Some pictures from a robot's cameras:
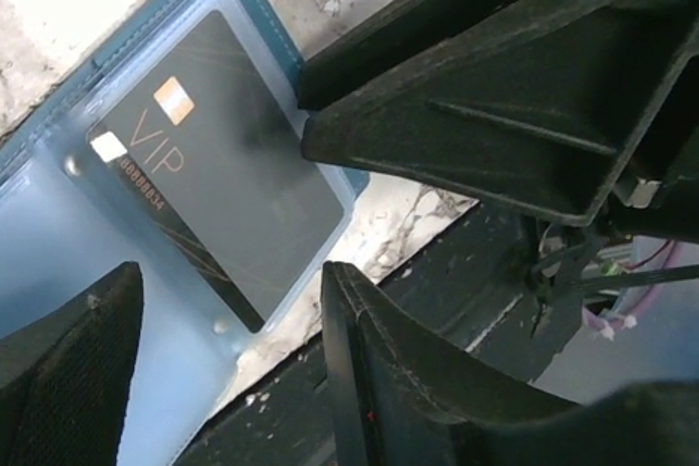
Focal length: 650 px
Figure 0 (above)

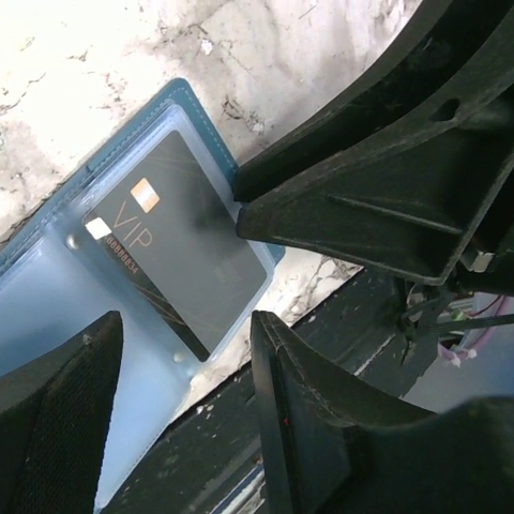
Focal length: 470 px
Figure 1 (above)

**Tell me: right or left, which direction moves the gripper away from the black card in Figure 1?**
right

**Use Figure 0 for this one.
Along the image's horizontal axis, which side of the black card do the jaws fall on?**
right

